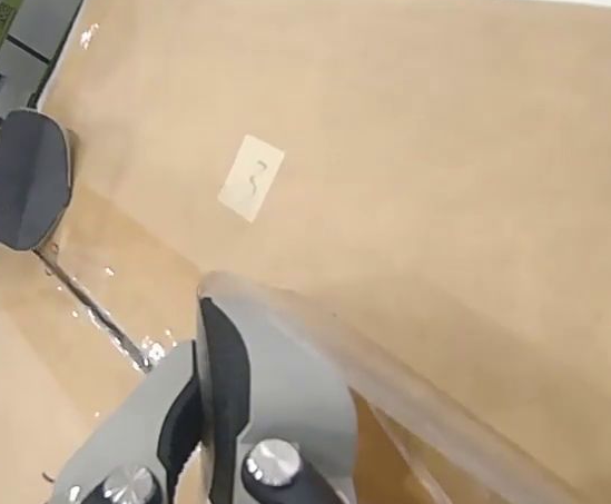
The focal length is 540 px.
Which is further off, pixel (11, 451) or pixel (75, 65)? pixel (75, 65)
how far apart pixel (321, 371) and pixel (39, 465) approximately 14.7 centimetres
How much distance separates the camera from pixel (39, 465)? approximately 18.3 centimetres
At what distance from the camera does pixel (130, 448) appear? approximately 8.6 centimetres
Estimate how far from the lens pixel (18, 137) is. approximately 22.0 centimetres
